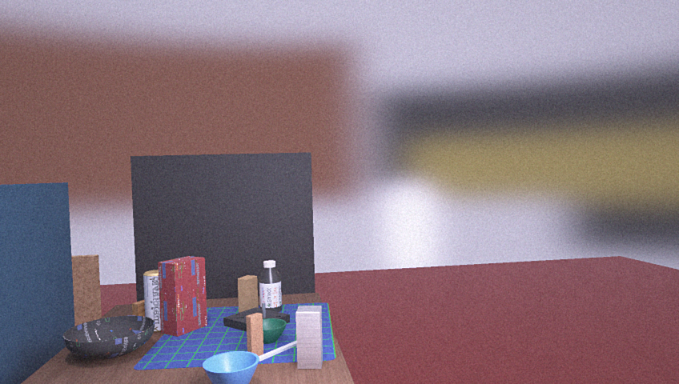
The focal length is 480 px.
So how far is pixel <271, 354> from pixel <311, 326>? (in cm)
12.9
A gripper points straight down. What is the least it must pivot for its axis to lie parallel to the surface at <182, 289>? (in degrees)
0
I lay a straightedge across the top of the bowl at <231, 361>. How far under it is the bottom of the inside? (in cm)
4.7
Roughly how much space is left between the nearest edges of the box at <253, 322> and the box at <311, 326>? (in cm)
7.7
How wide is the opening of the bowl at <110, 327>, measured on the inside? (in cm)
16.2
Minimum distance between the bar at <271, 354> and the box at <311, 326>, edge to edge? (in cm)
5.9
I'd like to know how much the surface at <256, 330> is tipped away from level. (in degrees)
90
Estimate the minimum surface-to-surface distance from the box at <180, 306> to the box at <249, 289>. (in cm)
11.2
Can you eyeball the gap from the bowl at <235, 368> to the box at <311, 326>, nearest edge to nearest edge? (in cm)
8.1
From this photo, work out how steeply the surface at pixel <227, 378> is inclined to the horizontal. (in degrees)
66
